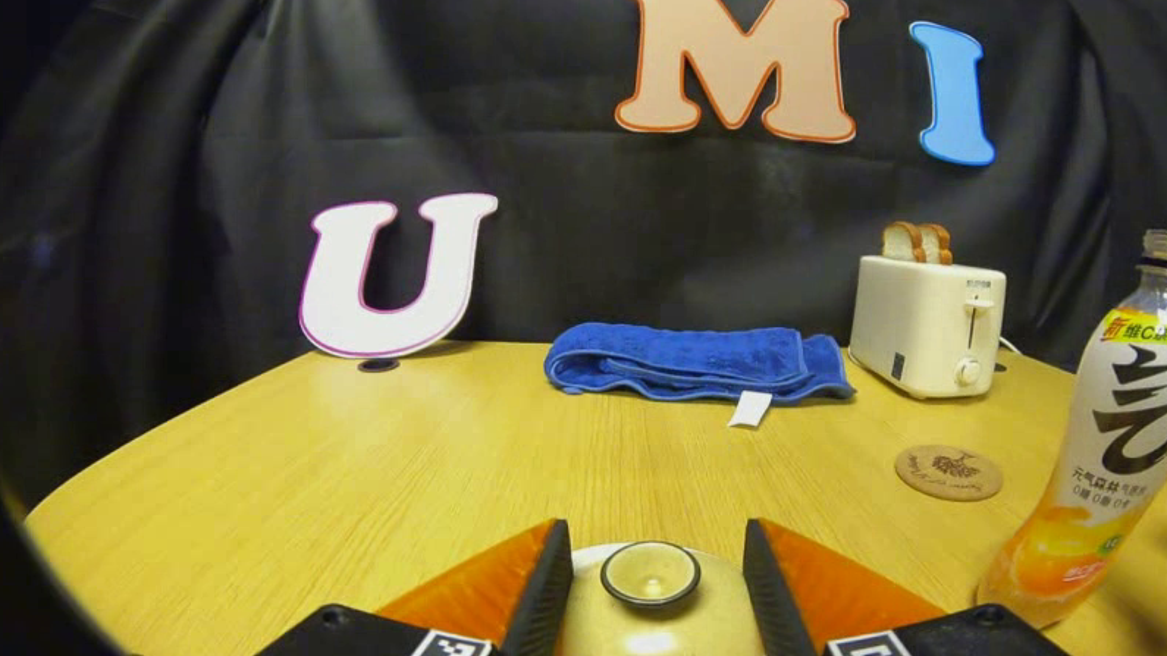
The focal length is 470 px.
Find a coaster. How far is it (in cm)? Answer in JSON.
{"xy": [949, 474], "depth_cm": 27.5}
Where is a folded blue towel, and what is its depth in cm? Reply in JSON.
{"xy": [697, 361], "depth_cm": 50.3}
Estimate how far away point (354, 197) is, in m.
0.604
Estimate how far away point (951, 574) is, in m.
0.174
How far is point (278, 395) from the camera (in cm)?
37.6
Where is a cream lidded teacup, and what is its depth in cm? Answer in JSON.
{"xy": [652, 644], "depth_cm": 9.1}
